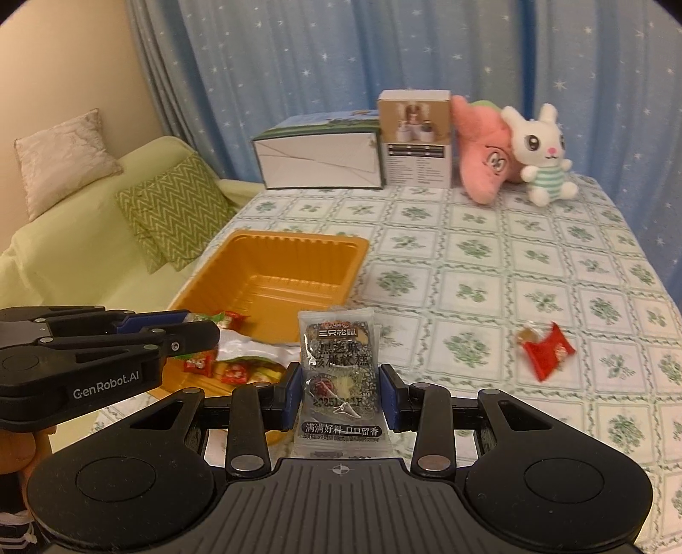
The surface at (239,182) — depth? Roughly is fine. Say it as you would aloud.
one hundred twenty-four centimetres
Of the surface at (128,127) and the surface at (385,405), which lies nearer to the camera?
the surface at (385,405)
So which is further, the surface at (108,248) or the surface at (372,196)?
the surface at (108,248)
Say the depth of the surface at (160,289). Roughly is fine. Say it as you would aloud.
one hundred seven centimetres
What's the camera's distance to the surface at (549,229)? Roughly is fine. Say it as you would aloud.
forty-five centimetres
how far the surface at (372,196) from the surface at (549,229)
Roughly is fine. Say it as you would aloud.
thirty-four centimetres
